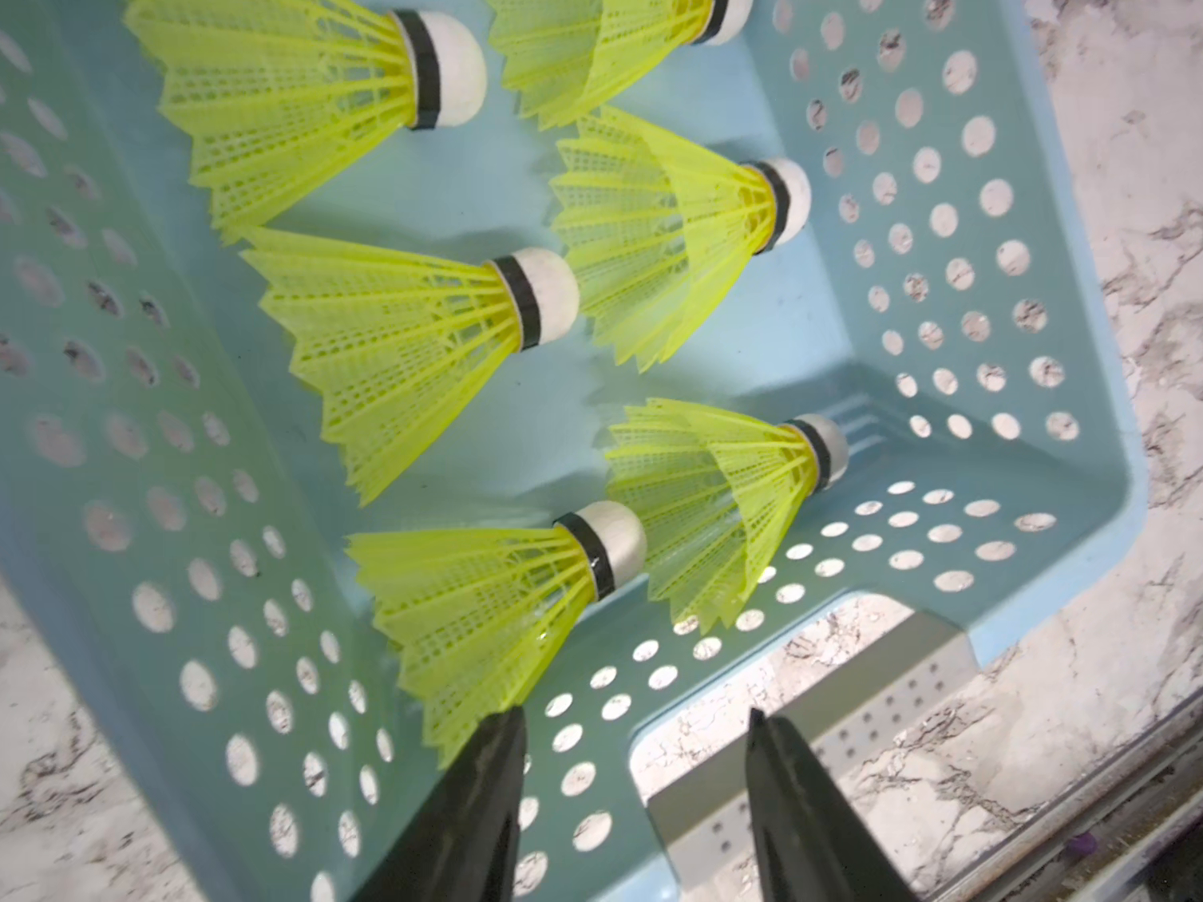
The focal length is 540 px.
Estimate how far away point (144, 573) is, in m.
0.090
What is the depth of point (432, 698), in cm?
13.8
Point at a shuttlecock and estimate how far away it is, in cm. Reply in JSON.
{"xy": [685, 218], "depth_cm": 15.0}
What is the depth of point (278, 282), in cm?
11.6
